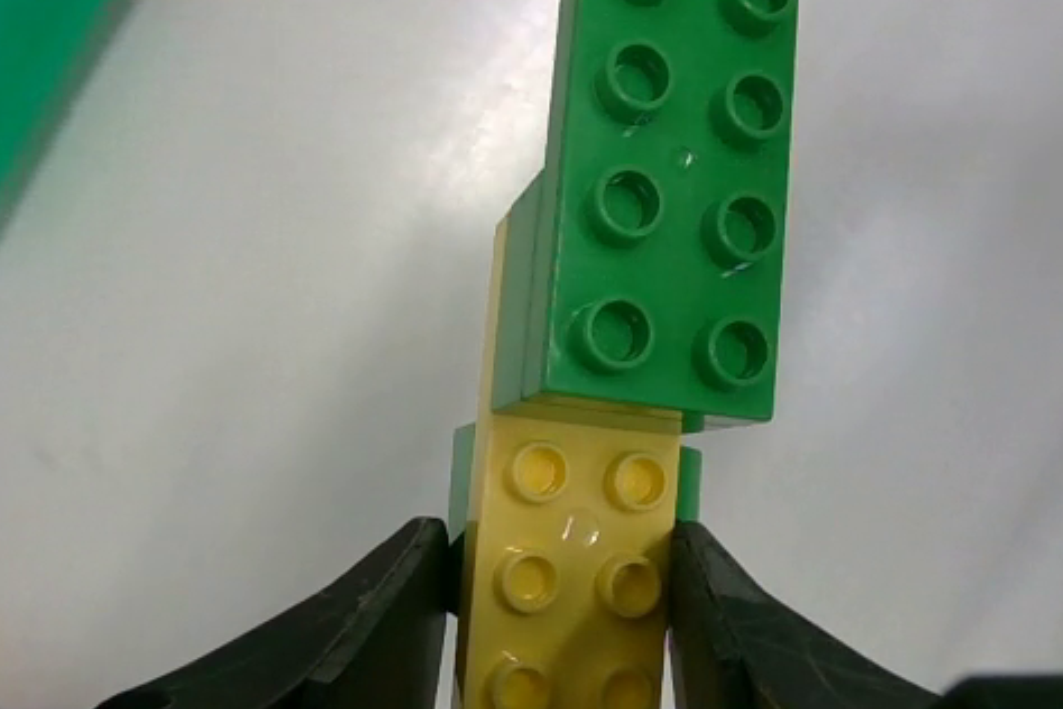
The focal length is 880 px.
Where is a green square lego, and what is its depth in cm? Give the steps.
Location: (644, 304)
Edges: (548, 155), (786, 183)
Size in the image = √((786 − 548)² + (183 − 155)²) = 240 px
Physical size ≈ 3.2 cm
Distance from the camera = focal length × physical size / size in the image = 880 × 3.2 / 240 = 11.7 cm
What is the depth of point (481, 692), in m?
0.130
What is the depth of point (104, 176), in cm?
29.4
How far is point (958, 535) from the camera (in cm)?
38.7
